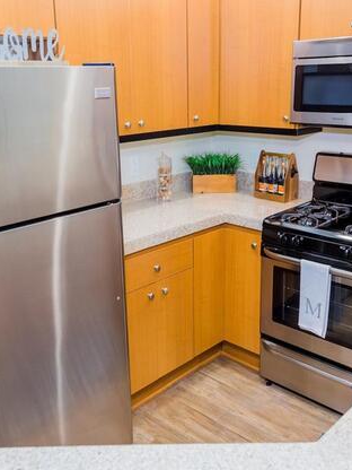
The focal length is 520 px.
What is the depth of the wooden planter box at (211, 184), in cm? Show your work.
Opposite edges: (191, 184), (236, 183)
Physical size ≈ 27.6 cm
Size in pixels = √((236 - 191)² + (184 - 183)²) = 45 px
Depth = focal length · physical size / size in pixels = 520 · 27.6 / 45 = 318.9 cm
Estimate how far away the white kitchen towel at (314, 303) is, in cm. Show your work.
Opposite edges: (315, 262), (313, 334)
Physical size ≈ 33.9 cm
Size in pixels = √((315 - 313)² + (334 - 262)²) = 72 px
Depth = focal length · physical size / size in pixels = 520 · 33.9 / 72 = 244.8 cm
